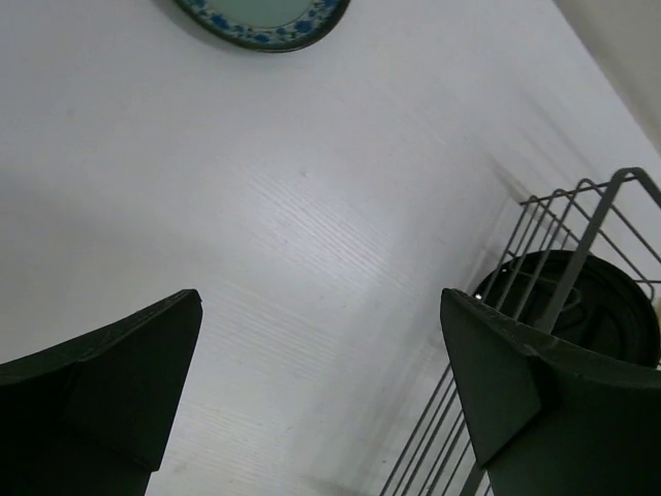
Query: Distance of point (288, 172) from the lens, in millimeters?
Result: The depth is 307 mm.
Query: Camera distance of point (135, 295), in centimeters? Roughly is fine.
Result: Somewhere near 27 cm.
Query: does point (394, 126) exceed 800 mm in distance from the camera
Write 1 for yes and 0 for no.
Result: 0
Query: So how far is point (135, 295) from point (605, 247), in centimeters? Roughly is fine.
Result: It's about 52 cm.
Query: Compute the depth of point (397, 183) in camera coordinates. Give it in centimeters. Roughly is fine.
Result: Approximately 35 cm.
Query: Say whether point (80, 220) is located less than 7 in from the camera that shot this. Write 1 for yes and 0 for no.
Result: 0
